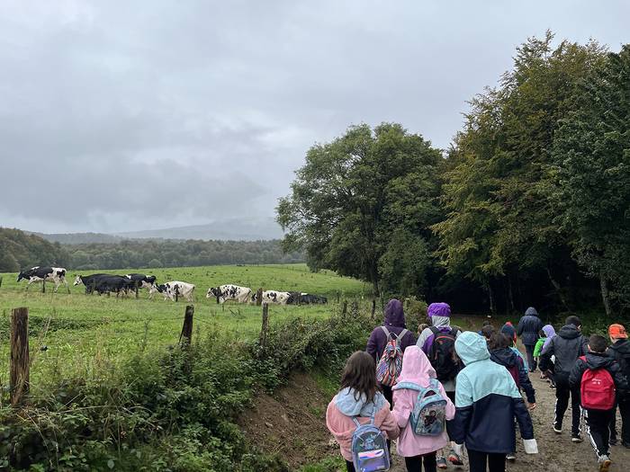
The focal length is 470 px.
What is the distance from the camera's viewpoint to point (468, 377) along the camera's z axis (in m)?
5.38

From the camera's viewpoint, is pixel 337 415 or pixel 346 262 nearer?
pixel 337 415

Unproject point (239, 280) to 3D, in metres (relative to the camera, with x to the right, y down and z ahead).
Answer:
(-6.53, 3.91, 40.47)

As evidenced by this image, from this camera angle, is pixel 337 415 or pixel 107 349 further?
pixel 107 349

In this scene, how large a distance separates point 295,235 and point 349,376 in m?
34.8

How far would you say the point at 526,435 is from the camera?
525cm

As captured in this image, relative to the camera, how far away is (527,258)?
25.3 m

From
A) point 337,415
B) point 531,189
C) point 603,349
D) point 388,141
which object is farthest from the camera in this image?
point 388,141

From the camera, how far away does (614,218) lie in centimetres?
1809

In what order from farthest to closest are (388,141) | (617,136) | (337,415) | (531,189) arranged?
1. (388,141)
2. (531,189)
3. (617,136)
4. (337,415)

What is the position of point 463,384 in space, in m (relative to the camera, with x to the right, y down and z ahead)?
(1.71, 1.72, 5.39)

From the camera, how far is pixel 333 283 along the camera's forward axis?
49438 mm

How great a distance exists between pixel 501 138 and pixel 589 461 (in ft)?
76.3

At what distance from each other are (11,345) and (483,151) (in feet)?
93.3

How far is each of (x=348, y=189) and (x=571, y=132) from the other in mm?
20270

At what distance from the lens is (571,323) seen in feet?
27.7

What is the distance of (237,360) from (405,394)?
409cm

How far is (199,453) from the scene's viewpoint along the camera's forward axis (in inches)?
240

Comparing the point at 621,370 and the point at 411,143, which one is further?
the point at 411,143

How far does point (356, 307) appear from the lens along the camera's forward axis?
671 inches

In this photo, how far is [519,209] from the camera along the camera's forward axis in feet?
82.1

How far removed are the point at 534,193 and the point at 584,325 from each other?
7.09m

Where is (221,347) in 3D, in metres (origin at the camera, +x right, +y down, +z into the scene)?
(-1.71, 2.05, 8.56)
